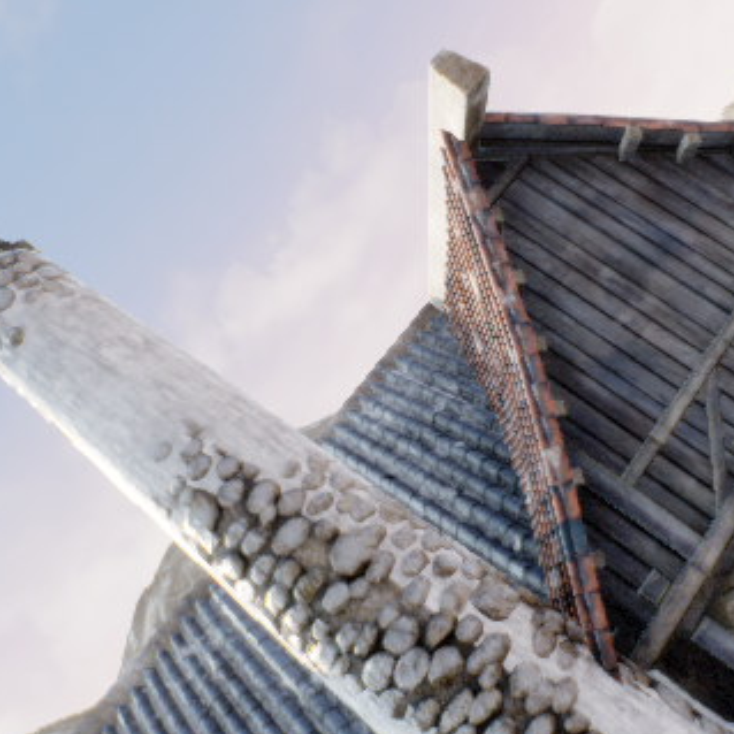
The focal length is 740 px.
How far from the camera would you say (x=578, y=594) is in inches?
154

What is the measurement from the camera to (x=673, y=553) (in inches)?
165

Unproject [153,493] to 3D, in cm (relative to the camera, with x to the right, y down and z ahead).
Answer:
(-119, 72, 432)

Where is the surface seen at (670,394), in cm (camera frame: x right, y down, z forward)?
(192, 17, 447)

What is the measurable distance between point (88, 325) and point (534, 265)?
9.32 ft

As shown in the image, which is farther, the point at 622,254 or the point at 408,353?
the point at 408,353

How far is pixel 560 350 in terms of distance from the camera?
4628 millimetres

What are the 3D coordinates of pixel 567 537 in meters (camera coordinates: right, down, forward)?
(1.12, 0.94, 3.99)

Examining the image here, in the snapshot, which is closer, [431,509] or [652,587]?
[652,587]

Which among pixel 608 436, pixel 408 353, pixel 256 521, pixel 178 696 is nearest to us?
pixel 256 521

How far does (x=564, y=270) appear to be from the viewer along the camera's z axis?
480cm

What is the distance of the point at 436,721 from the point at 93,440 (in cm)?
249

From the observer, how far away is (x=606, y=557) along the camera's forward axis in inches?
166

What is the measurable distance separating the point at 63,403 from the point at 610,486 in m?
3.29

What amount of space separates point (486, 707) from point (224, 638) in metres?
3.53

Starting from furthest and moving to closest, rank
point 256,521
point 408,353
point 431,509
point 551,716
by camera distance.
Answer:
point 408,353 → point 431,509 → point 256,521 → point 551,716

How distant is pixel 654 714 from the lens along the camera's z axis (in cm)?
361

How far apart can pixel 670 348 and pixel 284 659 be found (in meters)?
3.88

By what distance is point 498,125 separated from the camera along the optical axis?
4.88 m

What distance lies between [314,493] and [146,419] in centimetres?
106

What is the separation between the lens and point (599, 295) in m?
4.72

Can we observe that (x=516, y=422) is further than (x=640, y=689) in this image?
Yes

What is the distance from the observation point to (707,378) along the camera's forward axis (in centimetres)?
446
